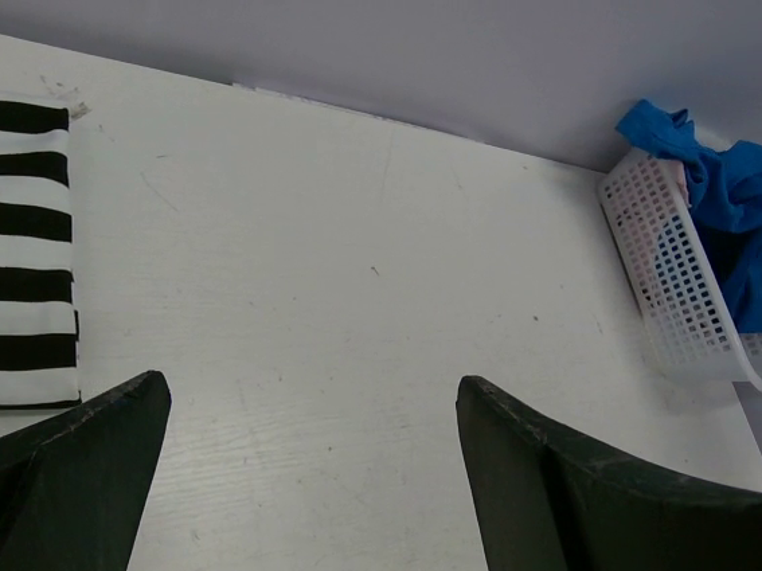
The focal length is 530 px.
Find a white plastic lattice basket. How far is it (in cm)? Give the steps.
Location: (698, 345)
Opposite edges: (614, 171), (731, 381)
Span in pixels = √((731 - 614)² + (381 - 171)²) = 240 px
True span ≈ 28.9 cm
Distance from the camera = focal length × true span / span in pixels = 530 × 28.9 / 240 = 63.8 cm
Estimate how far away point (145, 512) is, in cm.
31.3
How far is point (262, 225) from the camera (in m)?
0.423
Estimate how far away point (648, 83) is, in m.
0.584
